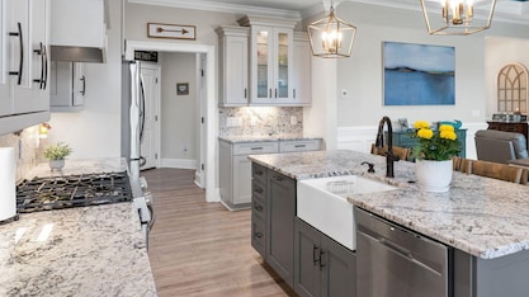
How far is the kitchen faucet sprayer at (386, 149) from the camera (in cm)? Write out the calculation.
Edge pixels: (383, 116), (388, 177)
Real size ≈ 37.9 cm
Apparent size = √((388 - 383)² + (177 - 116)²) = 61 px
Focal length ≈ 410 px
Depth = focal length × real size / apparent size = 410 × 37.9 / 61 = 254.7 cm
